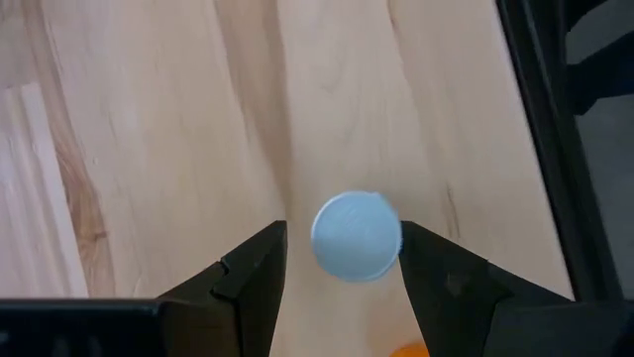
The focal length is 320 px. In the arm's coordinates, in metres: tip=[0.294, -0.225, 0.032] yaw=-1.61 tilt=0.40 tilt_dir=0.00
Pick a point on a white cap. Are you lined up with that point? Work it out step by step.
White cap: at (355, 233)
Where the gripper would land: (348, 237)
Offset right in the picture ≈ 0.001 m
Offset up in the picture ≈ 0.003 m
Picture right, in the arm's axes = (cos(yaw), sin(yaw)) = (cos(-1.61), sin(-1.61)) = (-0.039, -0.999)
Picture up, in the arm's axes = (-sin(yaw), cos(yaw)) = (0.999, -0.039)
Move = offset right × picture right + offset up × picture up = 0.001 × (-0.039, -0.999) + 0.003 × (0.999, -0.039) = (0.003, -0.001) m
Goal = tip + move = (0.294, -0.225) + (0.003, -0.001) = (0.297, -0.226) m
Length of the move = √(0.003² + (-0.001)²) = 0.003 m
Lined up (within 0.02 m)? 0.003 < 0.02, so yes
